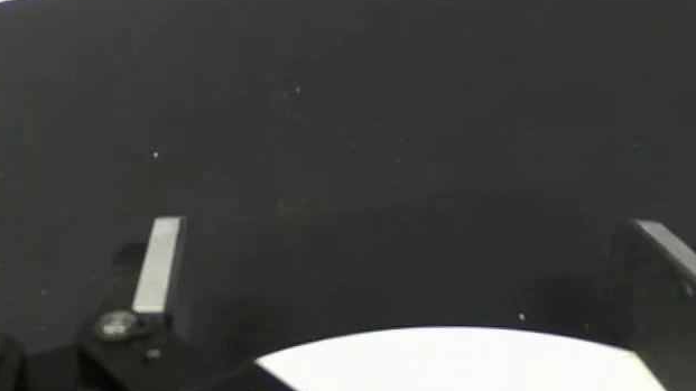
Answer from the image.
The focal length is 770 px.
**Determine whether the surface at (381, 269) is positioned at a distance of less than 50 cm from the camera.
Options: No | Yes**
Yes

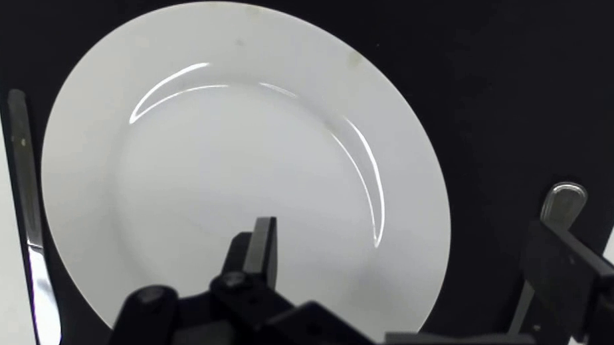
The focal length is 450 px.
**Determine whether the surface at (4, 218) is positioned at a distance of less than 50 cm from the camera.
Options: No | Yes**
Yes

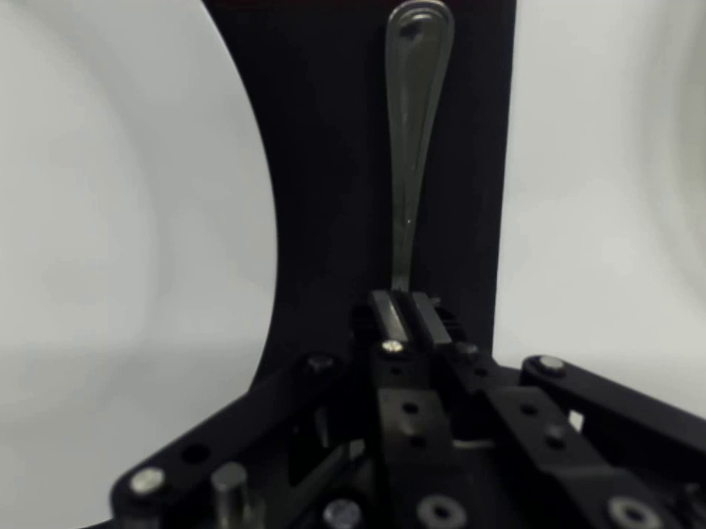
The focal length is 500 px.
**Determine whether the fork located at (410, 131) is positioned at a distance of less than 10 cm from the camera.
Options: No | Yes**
No

